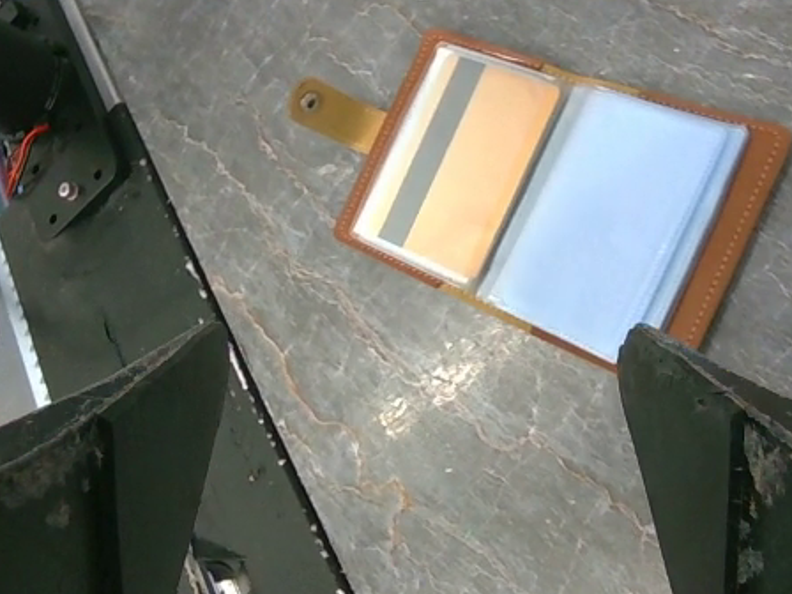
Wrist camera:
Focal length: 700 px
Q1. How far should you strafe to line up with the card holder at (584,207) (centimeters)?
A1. Right by 6 cm

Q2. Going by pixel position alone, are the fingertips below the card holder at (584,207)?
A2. Yes

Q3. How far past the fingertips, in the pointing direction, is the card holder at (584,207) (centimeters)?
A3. 10 cm

